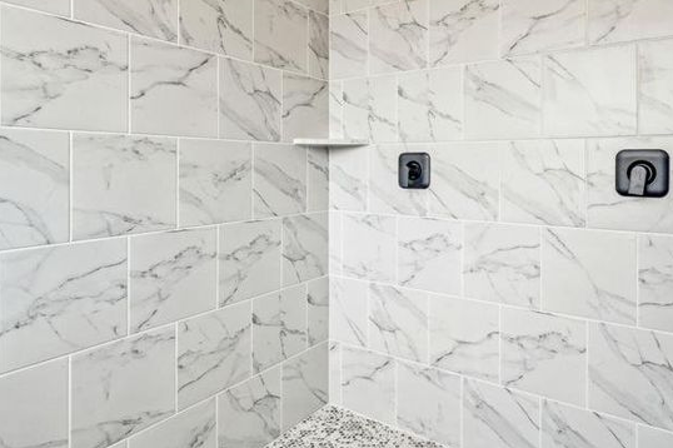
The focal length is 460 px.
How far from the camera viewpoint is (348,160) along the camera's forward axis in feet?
5.44

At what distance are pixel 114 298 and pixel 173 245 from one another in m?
0.17

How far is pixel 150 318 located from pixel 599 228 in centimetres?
117

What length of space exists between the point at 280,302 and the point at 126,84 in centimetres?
80

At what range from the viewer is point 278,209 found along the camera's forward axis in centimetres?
154

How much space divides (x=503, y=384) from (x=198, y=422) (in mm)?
868

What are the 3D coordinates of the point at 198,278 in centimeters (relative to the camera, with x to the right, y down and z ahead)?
(-36, 14, 134)

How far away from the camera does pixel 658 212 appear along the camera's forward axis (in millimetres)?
1052

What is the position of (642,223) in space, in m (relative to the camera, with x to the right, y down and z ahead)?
(0.78, 0.00, 1.08)

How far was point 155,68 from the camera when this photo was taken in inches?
46.4

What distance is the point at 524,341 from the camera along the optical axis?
1.32 meters

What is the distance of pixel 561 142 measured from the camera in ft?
3.86

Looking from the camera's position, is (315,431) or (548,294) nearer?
(548,294)

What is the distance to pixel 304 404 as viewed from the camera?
5.63 ft

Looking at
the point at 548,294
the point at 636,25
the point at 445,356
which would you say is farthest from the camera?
the point at 445,356

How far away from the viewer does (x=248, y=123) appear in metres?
1.41

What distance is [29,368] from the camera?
1.07m

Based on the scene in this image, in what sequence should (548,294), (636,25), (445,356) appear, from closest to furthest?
(636,25) < (548,294) < (445,356)

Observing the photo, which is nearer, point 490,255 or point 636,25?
point 636,25

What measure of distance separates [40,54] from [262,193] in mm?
662

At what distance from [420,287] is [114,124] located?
993 mm

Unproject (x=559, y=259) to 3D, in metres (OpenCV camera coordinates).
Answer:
(0.63, 0.10, 1.22)
